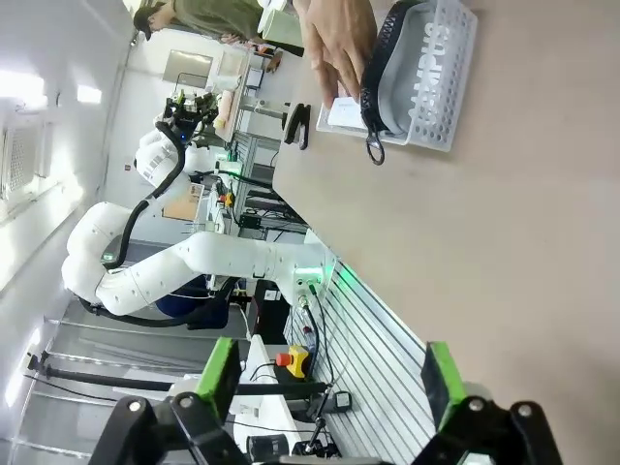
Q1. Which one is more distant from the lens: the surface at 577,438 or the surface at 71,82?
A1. the surface at 71,82

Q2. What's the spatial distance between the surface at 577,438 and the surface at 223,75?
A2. 237 centimeters

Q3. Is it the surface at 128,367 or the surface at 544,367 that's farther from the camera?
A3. the surface at 128,367

